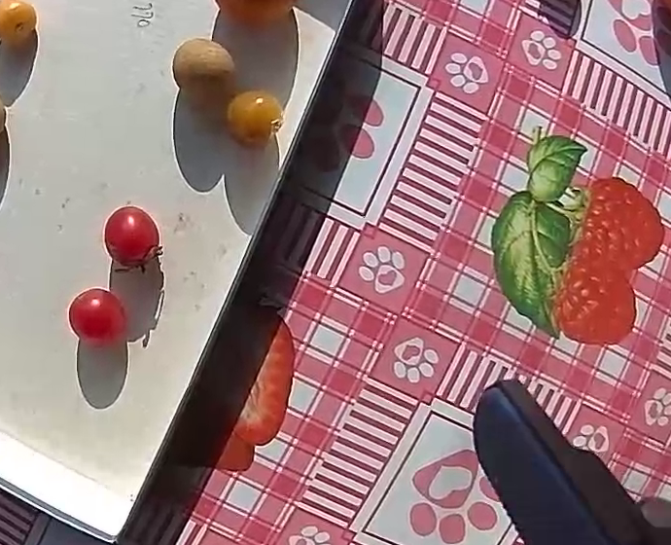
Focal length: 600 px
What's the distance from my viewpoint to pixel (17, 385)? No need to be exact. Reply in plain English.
The distance from the camera to pixel (17, 385) comes out to 24 cm.

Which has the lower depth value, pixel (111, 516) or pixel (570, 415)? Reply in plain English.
In this photo, of pixel (111, 516) and pixel (570, 415), the one closer to the camera is pixel (111, 516).

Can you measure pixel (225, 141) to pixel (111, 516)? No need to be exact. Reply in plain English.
Pixel (225, 141) and pixel (111, 516) sit about 16 cm from each other.

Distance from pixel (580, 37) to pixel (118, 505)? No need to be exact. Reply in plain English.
The direct distance between pixel (118, 505) and pixel (580, 37) works out to 30 cm.

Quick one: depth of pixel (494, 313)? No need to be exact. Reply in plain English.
The depth of pixel (494, 313) is 25 cm.

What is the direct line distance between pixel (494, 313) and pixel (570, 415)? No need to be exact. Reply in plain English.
Going straight from pixel (494, 313) to pixel (570, 415) covers 6 cm.

